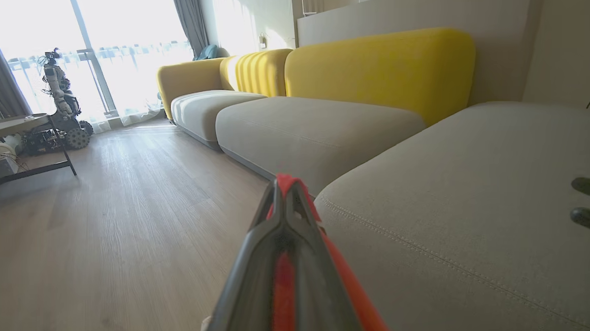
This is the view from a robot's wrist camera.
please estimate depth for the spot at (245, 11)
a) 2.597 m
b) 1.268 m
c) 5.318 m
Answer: a) 2.597 m
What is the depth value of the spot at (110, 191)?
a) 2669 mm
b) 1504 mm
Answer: b) 1504 mm
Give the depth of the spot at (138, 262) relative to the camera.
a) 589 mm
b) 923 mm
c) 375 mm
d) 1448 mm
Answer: b) 923 mm
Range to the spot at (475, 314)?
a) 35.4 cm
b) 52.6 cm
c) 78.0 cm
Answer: a) 35.4 cm
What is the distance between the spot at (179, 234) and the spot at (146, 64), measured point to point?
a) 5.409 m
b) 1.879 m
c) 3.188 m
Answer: c) 3.188 m
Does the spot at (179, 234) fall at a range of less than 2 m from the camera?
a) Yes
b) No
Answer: a) Yes
